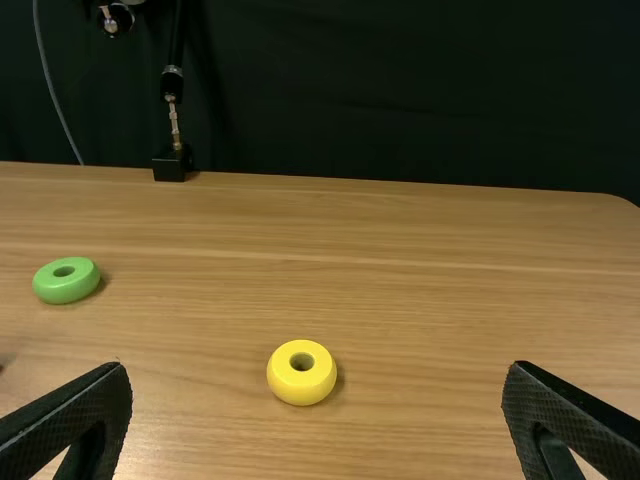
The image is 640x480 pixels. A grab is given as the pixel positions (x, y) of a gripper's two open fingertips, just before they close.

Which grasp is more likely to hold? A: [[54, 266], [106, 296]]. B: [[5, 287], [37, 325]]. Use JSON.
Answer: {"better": "A", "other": "misses"}

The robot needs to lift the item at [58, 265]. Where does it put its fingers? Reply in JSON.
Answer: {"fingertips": [[22, 300], [112, 272]]}

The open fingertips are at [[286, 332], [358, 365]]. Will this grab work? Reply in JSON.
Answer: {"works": false, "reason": "slips"}

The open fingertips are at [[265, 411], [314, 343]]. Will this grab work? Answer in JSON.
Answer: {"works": true}

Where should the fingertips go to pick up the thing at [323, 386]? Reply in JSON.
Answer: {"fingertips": [[252, 378], [351, 381]]}

